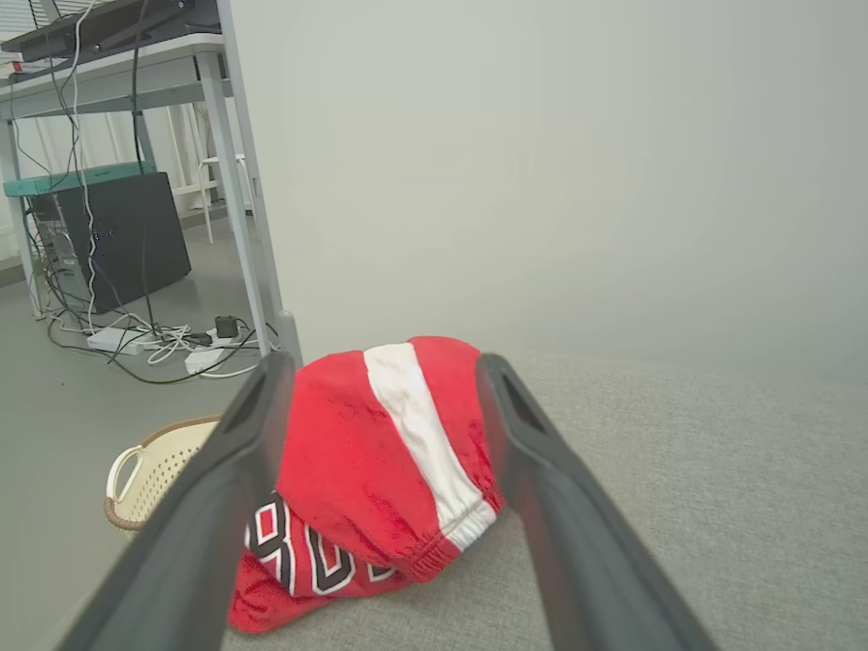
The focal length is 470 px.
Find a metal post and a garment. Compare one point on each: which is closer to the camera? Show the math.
Metal post: at (207, 59), depth ~ 96.2 cm
Garment: at (384, 505), depth ~ 22.1 cm
Depths: 22.1 < 96.2
Closer: garment
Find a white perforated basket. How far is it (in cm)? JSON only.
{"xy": [164, 451], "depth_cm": 79.5}
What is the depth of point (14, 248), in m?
2.459
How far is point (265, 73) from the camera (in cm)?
77.5
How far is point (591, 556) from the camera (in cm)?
6.2
